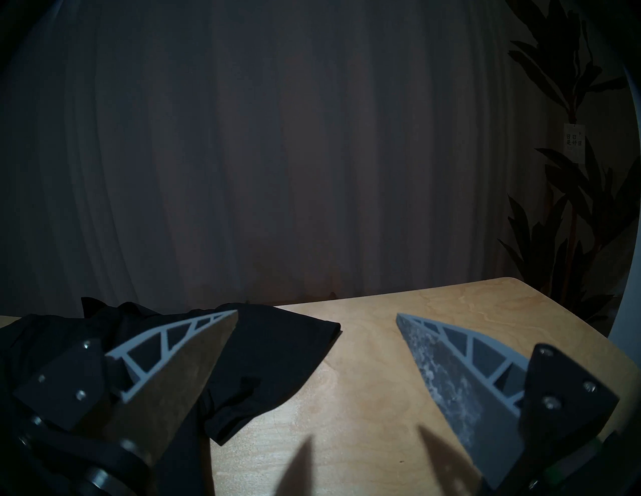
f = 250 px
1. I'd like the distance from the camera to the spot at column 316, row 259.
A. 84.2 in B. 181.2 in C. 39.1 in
C
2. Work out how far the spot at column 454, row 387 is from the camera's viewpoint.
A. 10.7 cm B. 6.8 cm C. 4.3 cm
B
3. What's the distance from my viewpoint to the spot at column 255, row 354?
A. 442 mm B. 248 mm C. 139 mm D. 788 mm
B
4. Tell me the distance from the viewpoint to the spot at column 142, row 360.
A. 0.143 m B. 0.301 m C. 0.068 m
C
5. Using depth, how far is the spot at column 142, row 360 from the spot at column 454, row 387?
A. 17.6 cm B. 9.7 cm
B
